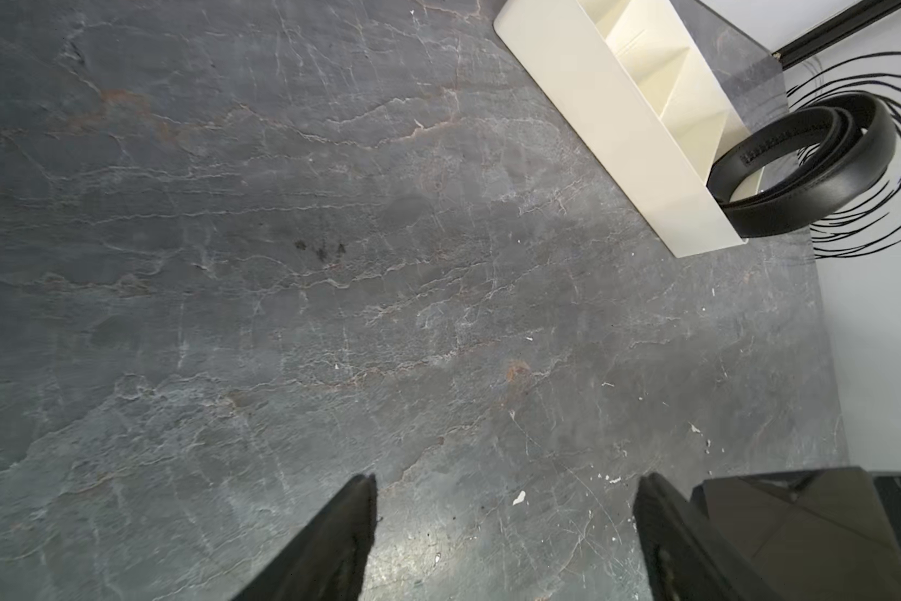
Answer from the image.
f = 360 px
In the left-right direction, the black belt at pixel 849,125 is displaced from the claw by 27.2 cm to the right.
The end-effector-frame vertical offset from the gripper line to the black belt comes out to 6.0 cm up.
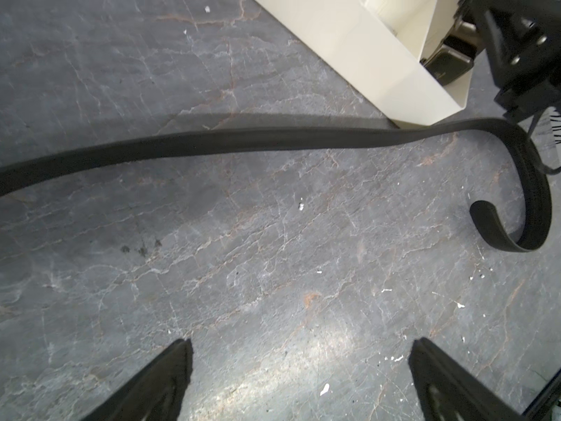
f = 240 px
In the left-right direction, the wide black belt is displaced from the claw by 3.9 cm to the right.
The end-effector-frame vertical offset from the gripper line to the wide black belt comes out to 4.2 cm up.
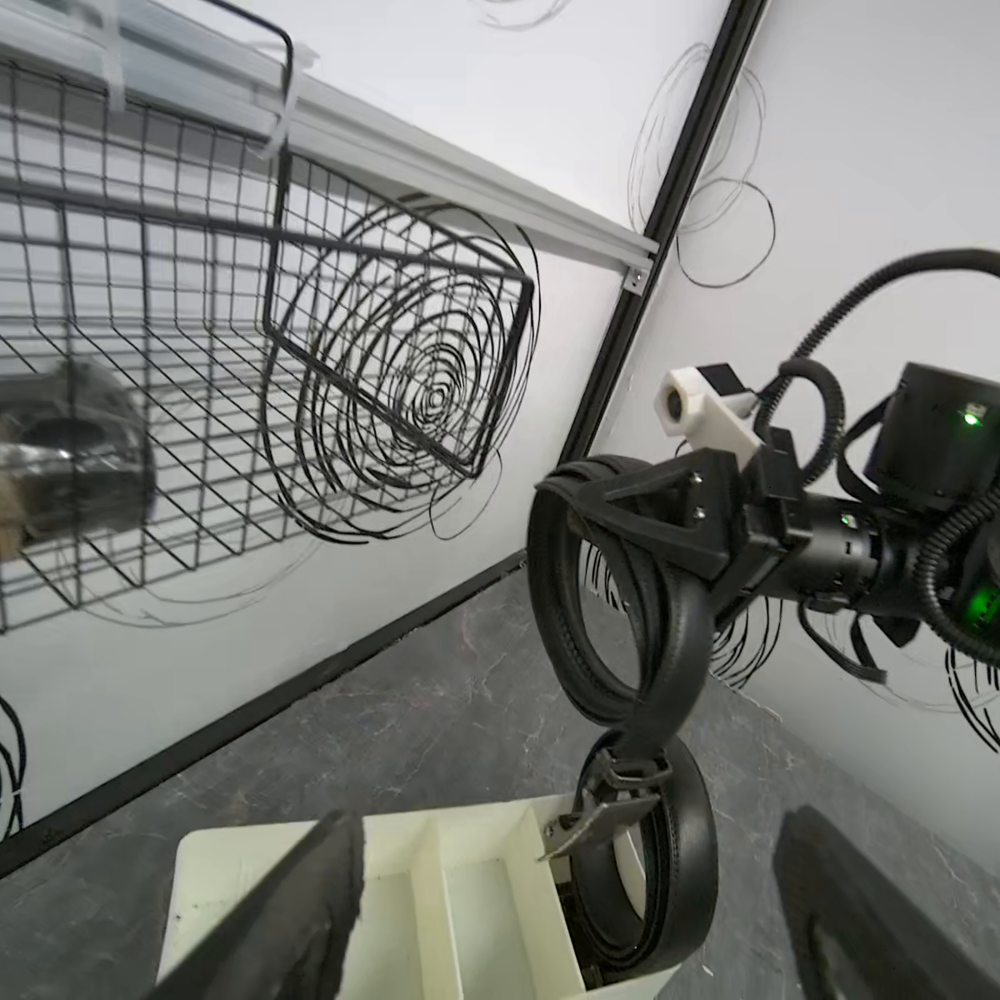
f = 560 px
In the left-right direction, the black belt at pixel 642,776 is displaced from the claw by 4.6 cm to the right.
